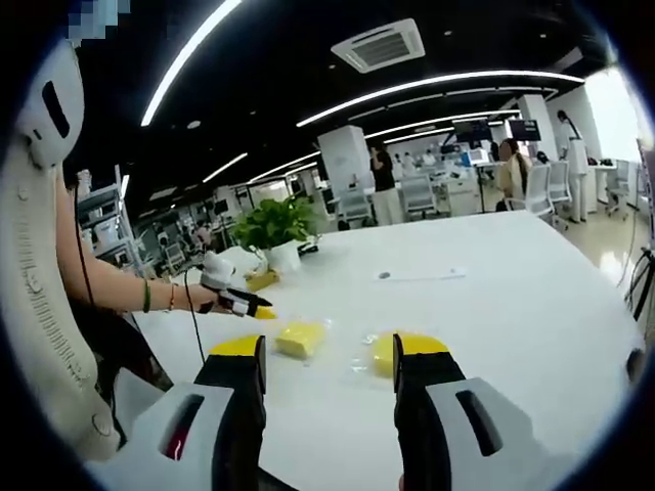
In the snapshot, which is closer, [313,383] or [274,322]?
[313,383]

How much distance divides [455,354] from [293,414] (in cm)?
29.5

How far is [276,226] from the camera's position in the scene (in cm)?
83.3

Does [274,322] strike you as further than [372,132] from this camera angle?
No

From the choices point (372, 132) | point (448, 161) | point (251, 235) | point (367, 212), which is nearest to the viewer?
point (251, 235)

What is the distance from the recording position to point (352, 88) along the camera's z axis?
314.2 centimetres

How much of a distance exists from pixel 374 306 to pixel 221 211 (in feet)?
18.321

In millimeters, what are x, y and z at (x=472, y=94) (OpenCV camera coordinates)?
(3862, -3976, 3798)

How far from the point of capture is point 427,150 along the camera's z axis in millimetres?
5500

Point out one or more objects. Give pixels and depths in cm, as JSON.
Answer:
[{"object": "squarish block", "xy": [300, 339], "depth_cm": 40.9}]

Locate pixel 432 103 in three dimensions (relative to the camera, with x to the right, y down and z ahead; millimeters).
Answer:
(2854, -3814, 4539)

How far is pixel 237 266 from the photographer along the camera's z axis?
4.137ft

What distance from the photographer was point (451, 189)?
8.936ft

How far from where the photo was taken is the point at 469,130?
8.176 feet

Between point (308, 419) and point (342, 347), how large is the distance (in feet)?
0.592

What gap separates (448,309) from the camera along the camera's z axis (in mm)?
412

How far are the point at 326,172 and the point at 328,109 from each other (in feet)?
6.016

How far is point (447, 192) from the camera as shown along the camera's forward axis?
2.779 m
